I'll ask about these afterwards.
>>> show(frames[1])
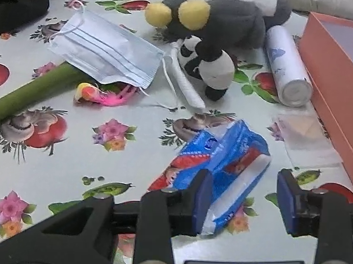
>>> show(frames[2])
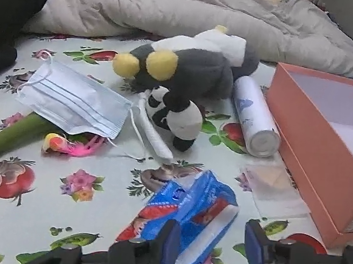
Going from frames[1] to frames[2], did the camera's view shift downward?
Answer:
no
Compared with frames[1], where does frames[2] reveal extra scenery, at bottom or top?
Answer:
top
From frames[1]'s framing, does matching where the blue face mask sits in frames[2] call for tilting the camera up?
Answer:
yes
